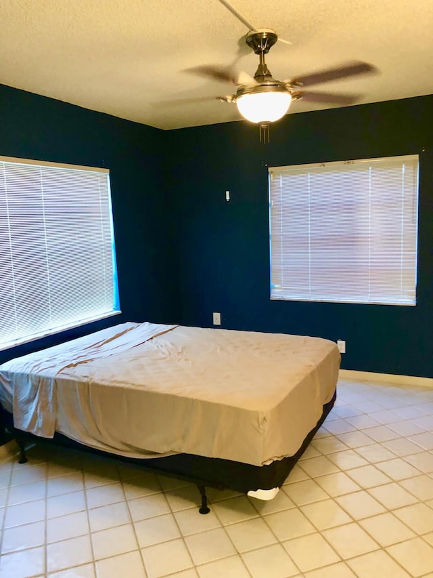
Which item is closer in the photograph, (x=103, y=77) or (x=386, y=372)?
(x=103, y=77)

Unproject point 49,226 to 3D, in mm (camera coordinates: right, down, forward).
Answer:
(-1232, -458, 3385)

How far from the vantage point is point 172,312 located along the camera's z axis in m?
4.90

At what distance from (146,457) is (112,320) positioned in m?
1.82

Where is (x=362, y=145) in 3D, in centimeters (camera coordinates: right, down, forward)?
(125, -122, 392)

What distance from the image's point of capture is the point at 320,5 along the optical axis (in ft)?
6.72

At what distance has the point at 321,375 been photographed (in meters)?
2.83

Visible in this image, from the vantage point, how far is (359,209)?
13.2 ft

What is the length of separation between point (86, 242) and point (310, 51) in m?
2.19

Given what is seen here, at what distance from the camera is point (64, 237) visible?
353 centimetres

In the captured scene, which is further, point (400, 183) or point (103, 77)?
point (400, 183)

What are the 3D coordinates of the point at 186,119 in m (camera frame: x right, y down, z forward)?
(-0.28, -1.55, 4.22)

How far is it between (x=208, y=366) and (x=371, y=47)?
6.67ft

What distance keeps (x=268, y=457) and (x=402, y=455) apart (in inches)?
47.0

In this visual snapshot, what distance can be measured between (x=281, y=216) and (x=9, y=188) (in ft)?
7.68

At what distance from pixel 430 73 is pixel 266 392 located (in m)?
2.42

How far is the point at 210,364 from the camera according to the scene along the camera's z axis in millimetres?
2791

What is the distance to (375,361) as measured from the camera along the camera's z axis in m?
4.14

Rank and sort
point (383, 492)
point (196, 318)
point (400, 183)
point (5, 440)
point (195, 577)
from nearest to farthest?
point (195, 577), point (383, 492), point (5, 440), point (400, 183), point (196, 318)

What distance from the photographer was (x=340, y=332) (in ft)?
13.9

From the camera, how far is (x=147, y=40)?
2.36m

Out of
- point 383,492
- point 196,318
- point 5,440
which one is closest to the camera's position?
point 383,492

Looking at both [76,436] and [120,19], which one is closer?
[120,19]
